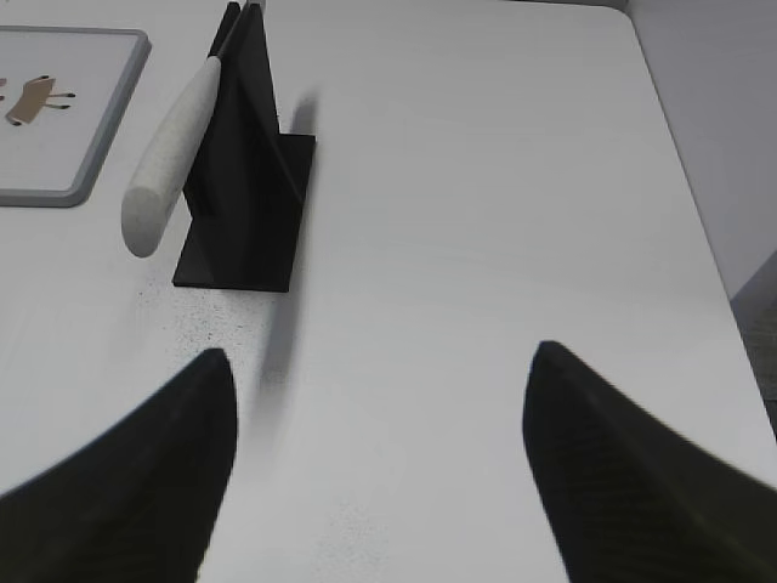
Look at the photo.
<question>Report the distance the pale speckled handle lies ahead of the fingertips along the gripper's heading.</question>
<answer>About 15.0 centimetres</answer>
